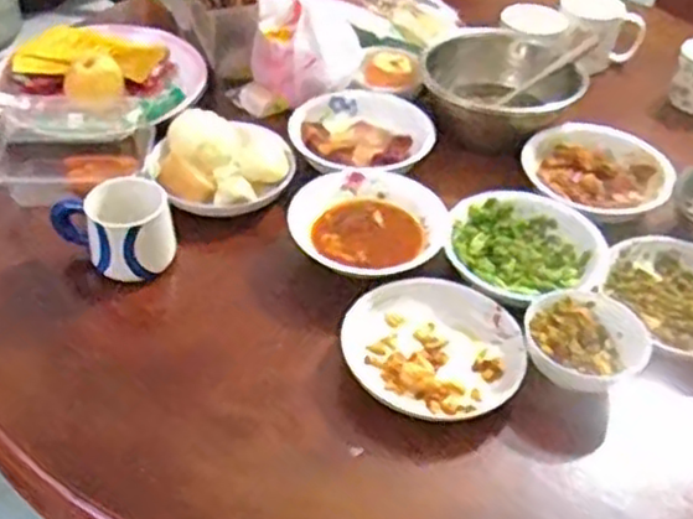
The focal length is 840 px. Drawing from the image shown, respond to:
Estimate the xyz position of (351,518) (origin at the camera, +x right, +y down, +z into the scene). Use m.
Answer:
(0.004, 0.233, 0.746)

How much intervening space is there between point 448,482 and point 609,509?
5.67 inches

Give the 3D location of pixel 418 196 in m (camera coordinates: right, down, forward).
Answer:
(0.084, -0.073, 0.995)

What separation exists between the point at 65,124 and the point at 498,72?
0.585m

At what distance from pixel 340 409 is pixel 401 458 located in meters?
0.076

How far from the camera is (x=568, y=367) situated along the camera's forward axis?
2.682 ft

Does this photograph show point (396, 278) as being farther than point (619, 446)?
Yes

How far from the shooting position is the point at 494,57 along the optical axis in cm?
117.7

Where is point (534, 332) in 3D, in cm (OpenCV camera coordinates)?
(18.2, 7.1, 81.8)

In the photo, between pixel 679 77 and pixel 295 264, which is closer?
pixel 295 264

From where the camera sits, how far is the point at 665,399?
861mm

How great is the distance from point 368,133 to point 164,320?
16.15 inches

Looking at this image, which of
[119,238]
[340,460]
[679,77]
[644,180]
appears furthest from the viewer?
[679,77]

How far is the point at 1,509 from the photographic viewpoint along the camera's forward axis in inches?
58.32

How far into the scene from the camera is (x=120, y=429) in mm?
801

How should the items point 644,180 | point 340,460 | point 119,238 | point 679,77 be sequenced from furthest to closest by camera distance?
point 679,77 > point 644,180 > point 119,238 > point 340,460

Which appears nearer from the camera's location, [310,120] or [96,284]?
[96,284]

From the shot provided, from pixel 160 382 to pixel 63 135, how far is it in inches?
15.19

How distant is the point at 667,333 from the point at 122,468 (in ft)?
1.861

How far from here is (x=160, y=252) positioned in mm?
915

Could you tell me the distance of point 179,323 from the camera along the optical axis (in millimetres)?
890

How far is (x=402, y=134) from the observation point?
116.4 centimetres

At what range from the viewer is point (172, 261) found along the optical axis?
936 mm
